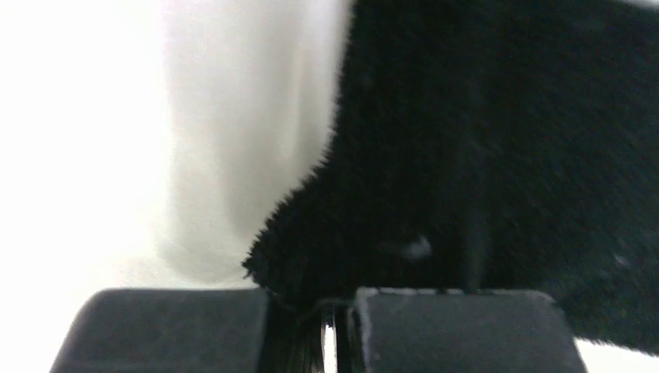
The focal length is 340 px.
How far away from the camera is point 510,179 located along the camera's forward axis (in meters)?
0.17

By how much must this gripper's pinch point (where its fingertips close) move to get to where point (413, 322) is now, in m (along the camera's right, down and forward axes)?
(0.008, -0.006, -0.117)

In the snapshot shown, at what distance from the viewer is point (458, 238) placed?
0.17 m

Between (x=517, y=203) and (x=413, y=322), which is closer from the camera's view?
(x=413, y=322)

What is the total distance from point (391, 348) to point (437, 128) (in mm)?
156

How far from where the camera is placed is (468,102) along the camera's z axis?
169mm

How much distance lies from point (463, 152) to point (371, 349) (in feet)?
0.52

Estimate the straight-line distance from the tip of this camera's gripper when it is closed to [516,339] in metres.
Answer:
0.12

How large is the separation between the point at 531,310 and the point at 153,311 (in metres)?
0.04

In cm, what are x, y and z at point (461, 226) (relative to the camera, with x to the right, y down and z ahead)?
(6.7, 1.9, 17.5)

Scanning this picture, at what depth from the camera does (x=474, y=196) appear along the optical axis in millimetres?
174

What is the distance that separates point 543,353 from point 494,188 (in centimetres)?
15.9

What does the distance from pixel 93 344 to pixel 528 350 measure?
4.1 centimetres

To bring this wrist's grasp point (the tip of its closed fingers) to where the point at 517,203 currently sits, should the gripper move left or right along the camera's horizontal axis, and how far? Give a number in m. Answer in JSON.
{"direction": "right", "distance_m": 0.097}

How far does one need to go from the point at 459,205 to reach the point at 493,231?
0.91 inches

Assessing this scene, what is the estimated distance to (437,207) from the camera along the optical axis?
175mm

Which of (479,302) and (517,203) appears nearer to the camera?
(479,302)

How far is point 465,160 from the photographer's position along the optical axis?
0.566ft

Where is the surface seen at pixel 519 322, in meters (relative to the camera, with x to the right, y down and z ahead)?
(0.018, 0.013, 0.032)

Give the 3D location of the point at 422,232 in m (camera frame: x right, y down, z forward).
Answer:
(0.047, 0.022, 0.175)

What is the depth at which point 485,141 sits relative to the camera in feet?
0.56

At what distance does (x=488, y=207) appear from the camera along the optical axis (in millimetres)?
174

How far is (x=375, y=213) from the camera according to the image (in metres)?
0.17

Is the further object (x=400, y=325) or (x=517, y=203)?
(x=517, y=203)
